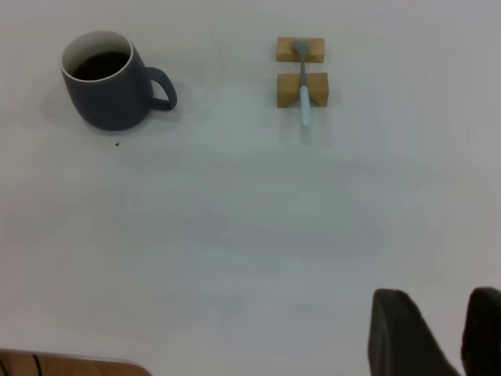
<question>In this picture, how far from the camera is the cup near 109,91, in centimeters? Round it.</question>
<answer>53 centimeters from the camera.</answer>
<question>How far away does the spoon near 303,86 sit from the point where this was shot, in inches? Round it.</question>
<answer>The spoon near 303,86 sits about 23 inches away.</answer>
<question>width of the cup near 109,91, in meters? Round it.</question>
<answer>Somewhere near 0.09 meters.</answer>
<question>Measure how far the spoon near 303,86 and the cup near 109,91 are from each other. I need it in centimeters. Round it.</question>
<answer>Approximately 23 centimeters.</answer>
